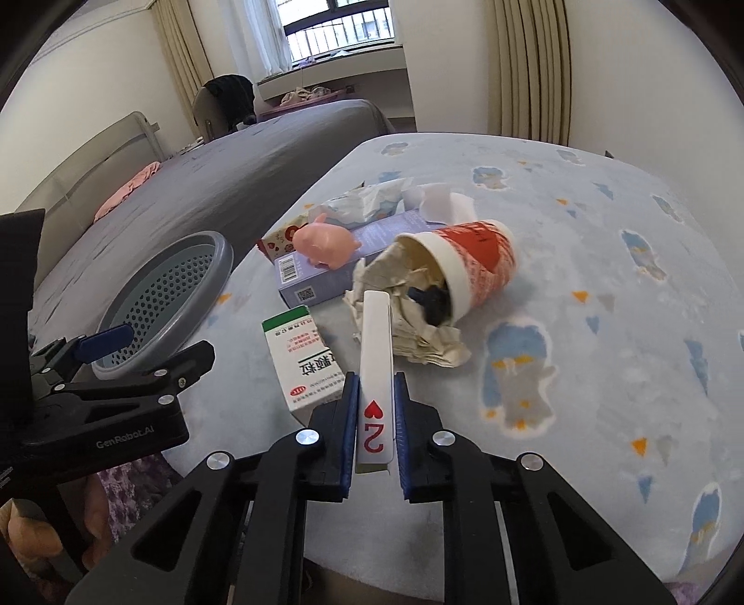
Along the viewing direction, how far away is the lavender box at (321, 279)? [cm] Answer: The lavender box at (321, 279) sits about 22.6 cm away.
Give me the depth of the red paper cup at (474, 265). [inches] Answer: 6.7 in, roughly.
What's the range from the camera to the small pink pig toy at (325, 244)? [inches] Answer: Roughly 7.9 in.
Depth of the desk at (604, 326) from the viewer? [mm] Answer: Roughly 174 mm from the viewpoint.
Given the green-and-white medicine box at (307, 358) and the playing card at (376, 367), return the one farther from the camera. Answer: That would be the green-and-white medicine box.
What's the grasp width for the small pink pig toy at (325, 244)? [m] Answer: About 0.044 m.
